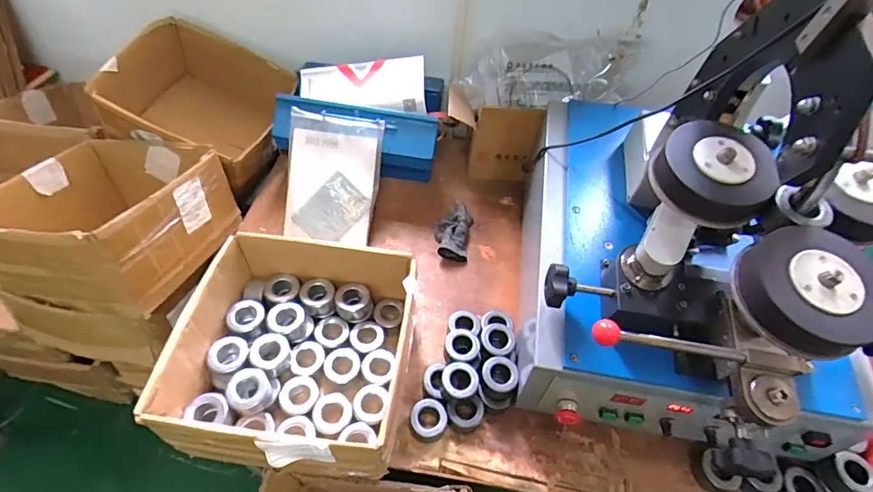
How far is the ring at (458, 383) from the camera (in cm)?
74.8
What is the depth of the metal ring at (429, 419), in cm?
74.2
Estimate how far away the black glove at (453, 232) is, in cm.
100.0
